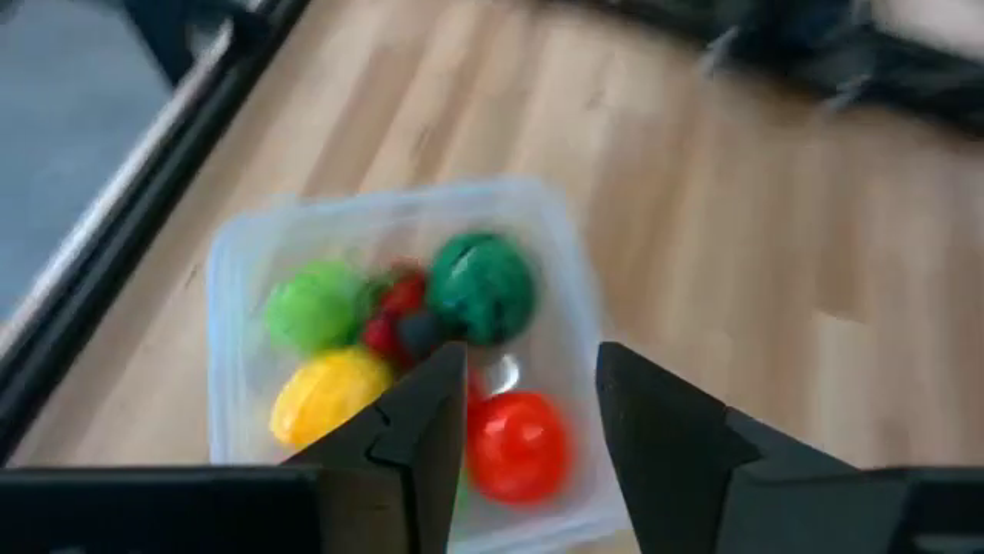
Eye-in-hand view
how far is the yellow lemon from the camera along each axis (x right, y down, z forward)? give three numbers in cm.

(-7.0, 4.5, 22.8)

